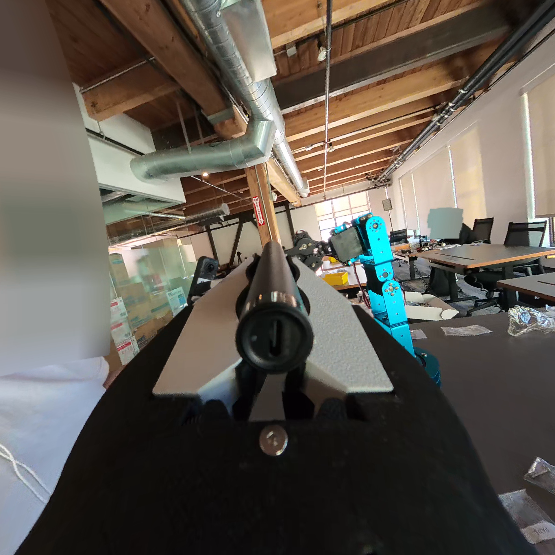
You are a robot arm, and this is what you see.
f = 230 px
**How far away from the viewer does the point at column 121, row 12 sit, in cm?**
137.9

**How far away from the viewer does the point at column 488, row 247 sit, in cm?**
277.1

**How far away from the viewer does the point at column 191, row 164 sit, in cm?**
291.3

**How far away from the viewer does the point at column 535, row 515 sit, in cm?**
21.1

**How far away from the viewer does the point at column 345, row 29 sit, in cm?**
254.5

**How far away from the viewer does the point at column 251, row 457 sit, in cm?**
4.7

